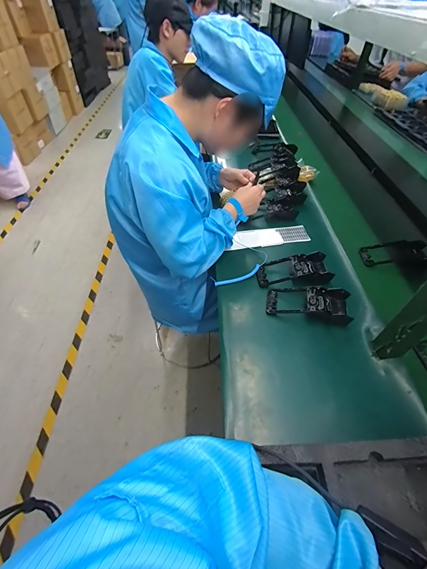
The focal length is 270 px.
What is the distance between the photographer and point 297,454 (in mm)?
381

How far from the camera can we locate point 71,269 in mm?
1664

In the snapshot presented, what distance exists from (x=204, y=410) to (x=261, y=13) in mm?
2174

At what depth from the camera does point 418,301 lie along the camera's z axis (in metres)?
0.447

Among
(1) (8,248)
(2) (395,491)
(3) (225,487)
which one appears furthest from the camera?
(1) (8,248)

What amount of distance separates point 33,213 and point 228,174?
1844 mm

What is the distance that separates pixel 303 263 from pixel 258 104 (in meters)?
0.381

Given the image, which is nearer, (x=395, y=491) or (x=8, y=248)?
(x=395, y=491)

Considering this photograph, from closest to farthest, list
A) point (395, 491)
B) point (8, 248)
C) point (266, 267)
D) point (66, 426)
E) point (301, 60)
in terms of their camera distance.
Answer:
1. point (395, 491)
2. point (266, 267)
3. point (66, 426)
4. point (8, 248)
5. point (301, 60)

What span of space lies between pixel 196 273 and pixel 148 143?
0.314m

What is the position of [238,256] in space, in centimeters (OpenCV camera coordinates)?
(7.1, -7.9, 78.0)

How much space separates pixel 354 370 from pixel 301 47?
2.454 metres

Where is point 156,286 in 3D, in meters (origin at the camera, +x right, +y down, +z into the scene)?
(-0.178, 0.007, 0.849)

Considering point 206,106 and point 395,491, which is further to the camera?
point 206,106

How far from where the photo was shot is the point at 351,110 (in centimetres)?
191.4

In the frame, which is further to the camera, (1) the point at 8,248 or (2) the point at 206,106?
(1) the point at 8,248

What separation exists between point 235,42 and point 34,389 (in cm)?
141.9

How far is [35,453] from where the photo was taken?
105.1 centimetres

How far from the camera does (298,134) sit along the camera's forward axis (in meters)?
1.343

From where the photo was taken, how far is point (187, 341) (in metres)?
1.360

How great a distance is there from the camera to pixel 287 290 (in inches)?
26.00

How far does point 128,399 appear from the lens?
1.192 m

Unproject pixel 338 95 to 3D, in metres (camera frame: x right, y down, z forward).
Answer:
(0.946, -1.431, 2.072)
